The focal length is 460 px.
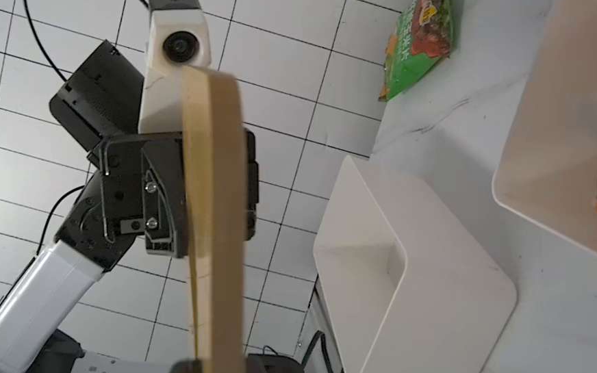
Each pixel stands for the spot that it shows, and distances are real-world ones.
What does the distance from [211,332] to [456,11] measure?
0.612 metres

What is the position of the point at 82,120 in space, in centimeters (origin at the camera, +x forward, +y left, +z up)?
(33.5, 17.0, 4.7)

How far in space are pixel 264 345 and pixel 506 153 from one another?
2.164 ft

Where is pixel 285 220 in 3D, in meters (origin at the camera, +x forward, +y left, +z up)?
(0.818, 0.030, -0.052)

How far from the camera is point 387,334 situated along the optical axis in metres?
0.409

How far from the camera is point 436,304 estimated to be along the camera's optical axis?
0.403m

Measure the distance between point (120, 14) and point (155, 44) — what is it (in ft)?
1.457

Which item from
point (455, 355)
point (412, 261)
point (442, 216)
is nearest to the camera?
point (412, 261)

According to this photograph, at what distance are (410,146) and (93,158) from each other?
1.398ft

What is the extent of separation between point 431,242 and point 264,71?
0.415 meters

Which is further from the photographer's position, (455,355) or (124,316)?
(124,316)

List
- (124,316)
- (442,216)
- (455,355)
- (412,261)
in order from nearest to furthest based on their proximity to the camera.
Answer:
1. (412,261)
2. (455,355)
3. (442,216)
4. (124,316)

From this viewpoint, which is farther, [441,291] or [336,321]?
[336,321]

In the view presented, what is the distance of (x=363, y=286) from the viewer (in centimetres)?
58.6

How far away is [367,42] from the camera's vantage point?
76.1 centimetres

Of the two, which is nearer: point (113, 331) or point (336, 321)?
point (336, 321)

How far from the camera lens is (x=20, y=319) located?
0.431 m

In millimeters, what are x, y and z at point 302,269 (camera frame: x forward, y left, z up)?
(849, 2, -132)

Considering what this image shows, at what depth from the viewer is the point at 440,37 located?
58.1cm

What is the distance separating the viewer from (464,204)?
49.9 centimetres

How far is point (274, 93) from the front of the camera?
29.64 inches

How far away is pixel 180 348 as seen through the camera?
845 mm

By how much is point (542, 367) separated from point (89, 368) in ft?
1.350
